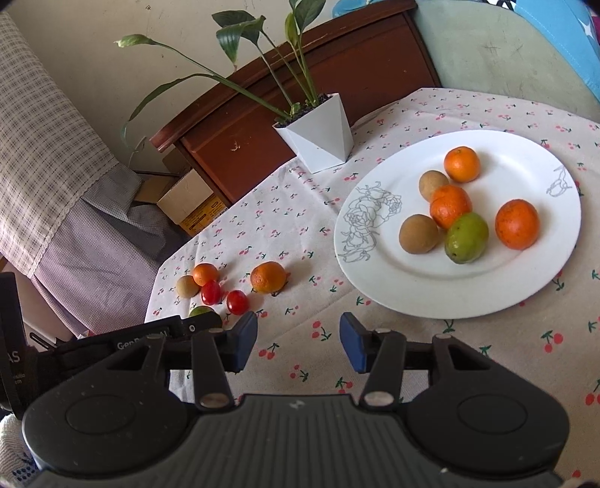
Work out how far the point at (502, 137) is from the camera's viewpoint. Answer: approx. 0.190 m
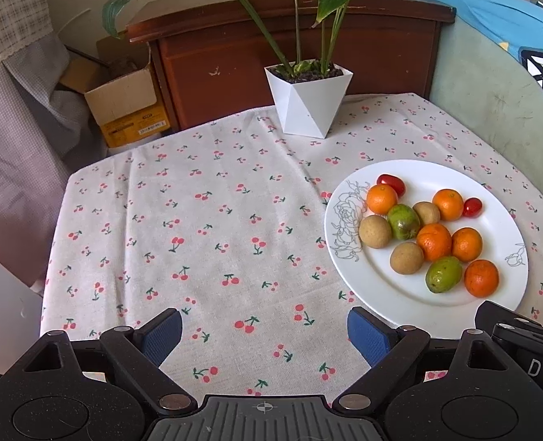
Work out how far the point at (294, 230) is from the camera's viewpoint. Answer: approx. 0.281 m
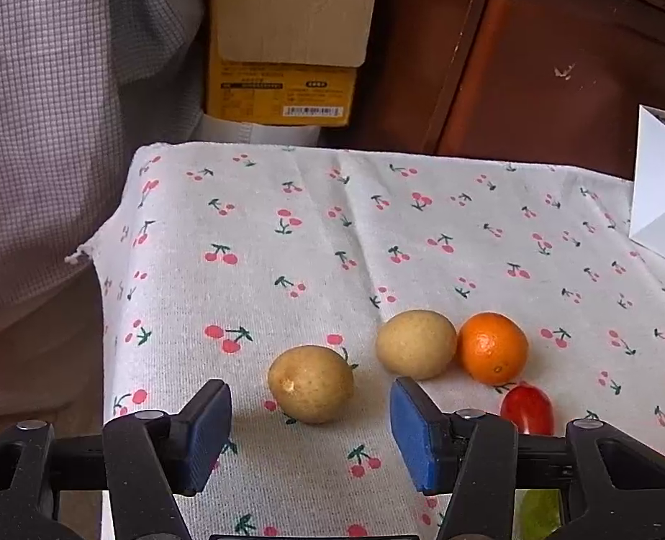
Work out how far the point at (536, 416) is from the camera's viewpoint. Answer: approx. 0.182 m
